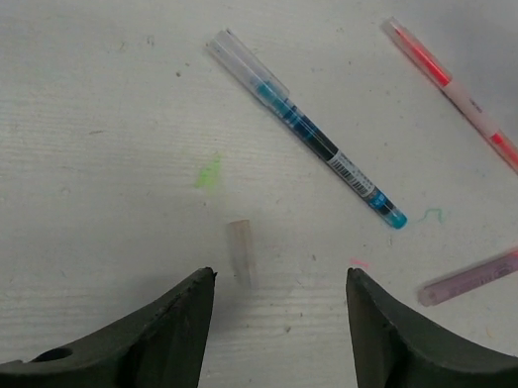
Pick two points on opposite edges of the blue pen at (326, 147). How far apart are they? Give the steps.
True size ≈ 14.2 cm
Opposite edges: (215, 36), (404, 226)
Size in pixels = √((404 - 215)² + (226 - 36)²) = 268 px
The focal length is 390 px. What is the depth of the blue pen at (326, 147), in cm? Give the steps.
Distance from the camera = focal length × true size / size in pixels = 390 × 14.2 / 268 = 20.7 cm
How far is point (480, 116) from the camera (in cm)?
25.6
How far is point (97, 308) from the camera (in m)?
0.168
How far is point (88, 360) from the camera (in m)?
0.068
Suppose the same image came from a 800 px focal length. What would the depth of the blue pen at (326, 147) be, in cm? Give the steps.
Distance from the camera = focal length × true size / size in pixels = 800 × 14.2 / 268 = 42.4 cm
